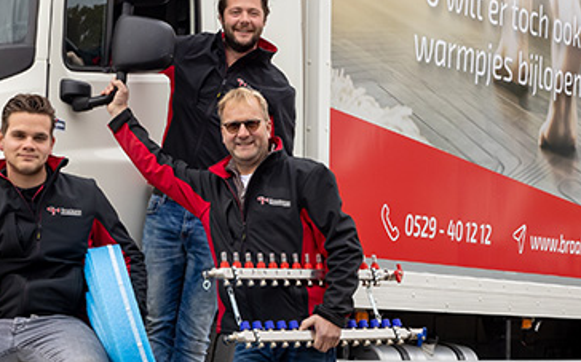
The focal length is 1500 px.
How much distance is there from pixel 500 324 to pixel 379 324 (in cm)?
352

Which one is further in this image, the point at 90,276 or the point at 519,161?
the point at 519,161

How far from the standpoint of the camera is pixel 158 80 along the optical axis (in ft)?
21.2

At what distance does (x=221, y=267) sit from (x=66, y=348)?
2.13 ft

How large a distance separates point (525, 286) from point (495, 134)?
963 millimetres

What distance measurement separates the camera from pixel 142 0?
597 cm

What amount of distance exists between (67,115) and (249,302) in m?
1.20

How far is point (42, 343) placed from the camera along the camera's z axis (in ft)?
18.2

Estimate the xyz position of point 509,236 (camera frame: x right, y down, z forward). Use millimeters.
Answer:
(1292, 330, 8926)

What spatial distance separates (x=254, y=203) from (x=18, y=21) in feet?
4.20

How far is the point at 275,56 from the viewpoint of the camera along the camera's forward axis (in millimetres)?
7066

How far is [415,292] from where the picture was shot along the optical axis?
7992 mm

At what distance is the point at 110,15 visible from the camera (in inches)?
246

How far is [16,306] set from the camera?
18.5 feet

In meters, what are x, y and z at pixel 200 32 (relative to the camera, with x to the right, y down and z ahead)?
(-0.40, -0.66, 6.71)

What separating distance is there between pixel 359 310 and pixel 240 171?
6.75 feet

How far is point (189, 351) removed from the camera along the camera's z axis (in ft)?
20.8

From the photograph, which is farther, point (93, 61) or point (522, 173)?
point (522, 173)

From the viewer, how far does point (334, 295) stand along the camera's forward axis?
5536mm

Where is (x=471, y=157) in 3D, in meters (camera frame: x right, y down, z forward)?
(1.02, -0.13, 8.57)

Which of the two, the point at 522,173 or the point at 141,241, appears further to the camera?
the point at 522,173
